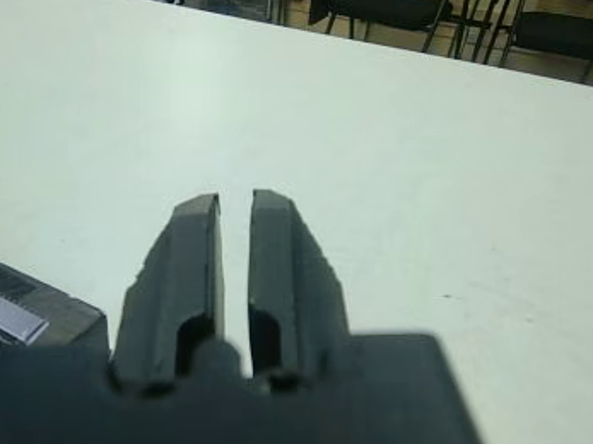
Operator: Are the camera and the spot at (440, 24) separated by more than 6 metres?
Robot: no
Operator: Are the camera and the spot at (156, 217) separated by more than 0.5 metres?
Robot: no
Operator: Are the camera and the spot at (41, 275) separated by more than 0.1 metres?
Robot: yes
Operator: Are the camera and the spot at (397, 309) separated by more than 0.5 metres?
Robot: no
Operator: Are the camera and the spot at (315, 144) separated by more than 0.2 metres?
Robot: yes
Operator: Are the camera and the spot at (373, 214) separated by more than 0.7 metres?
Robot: no
